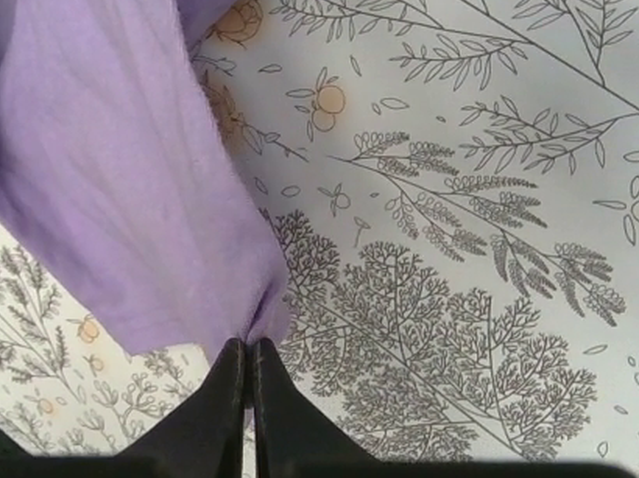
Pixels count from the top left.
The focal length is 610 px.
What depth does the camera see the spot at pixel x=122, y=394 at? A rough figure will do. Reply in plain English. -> The estimated depth of the spot at pixel x=122, y=394 from the camera is 12 in.
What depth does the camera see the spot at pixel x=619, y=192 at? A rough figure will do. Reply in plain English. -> The estimated depth of the spot at pixel x=619, y=192 from the camera is 8 in.
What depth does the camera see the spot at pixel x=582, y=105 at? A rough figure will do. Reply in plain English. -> The estimated depth of the spot at pixel x=582, y=105 from the camera is 8 in.
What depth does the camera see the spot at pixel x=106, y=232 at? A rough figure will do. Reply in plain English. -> The estimated depth of the spot at pixel x=106, y=232 from the camera is 10 in.
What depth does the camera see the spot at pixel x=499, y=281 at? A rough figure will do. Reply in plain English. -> The estimated depth of the spot at pixel x=499, y=281 from the camera is 9 in.
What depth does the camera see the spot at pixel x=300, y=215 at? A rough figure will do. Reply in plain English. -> The estimated depth of the spot at pixel x=300, y=215 from the camera is 9 in.
